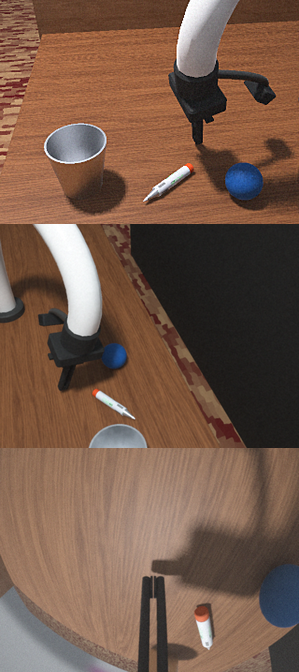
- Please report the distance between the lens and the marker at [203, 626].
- about 14.1 centimetres
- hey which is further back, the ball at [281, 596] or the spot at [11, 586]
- the spot at [11, 586]
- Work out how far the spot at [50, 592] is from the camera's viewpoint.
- about 26.2 centimetres
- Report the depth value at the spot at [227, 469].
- about 7.5 centimetres
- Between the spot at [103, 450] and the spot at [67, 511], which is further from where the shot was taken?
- the spot at [67, 511]
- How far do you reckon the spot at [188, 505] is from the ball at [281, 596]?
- about 10.0 centimetres
